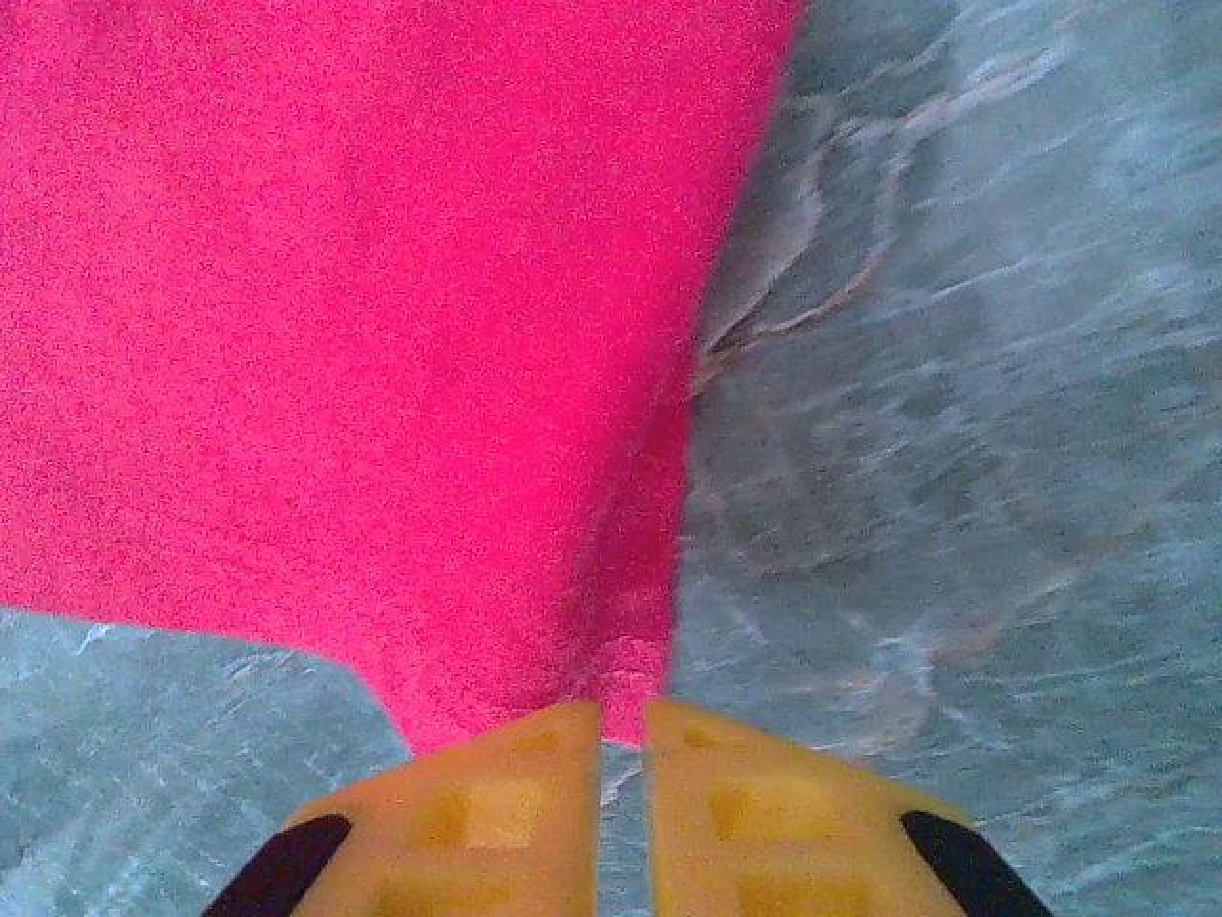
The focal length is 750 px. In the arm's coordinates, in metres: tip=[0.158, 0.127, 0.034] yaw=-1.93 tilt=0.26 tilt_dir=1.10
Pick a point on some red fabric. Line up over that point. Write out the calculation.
Red fabric: pixel (354, 268)
Spot straight below the gripper: (658, 627)
Offset right in the image ≈ -0.041 m
Offset up in the image ≈ 0.052 m
Image right, in the arm's axes = (cos(yaw), sin(yaw)) = (cos(-1.93), sin(-1.93)) = (-0.352, -0.936)
Image up, in the arm's axes = (-sin(yaw), cos(yaw)) = (0.936, -0.352)
Move = offset right × image right + offset up × image up = -0.041 × (-0.352, -0.936) + 0.052 × (0.936, -0.352) = (0.063, 0.020) m
Goal = tip + move = (0.158, 0.127) + (0.063, 0.020) = (0.221, 0.147) m
Distance to move = √(0.063² + 0.020²) = 0.066 m
Lined up to begin with (within 0.02 m)? 0.066 ≥ 0.02, so no
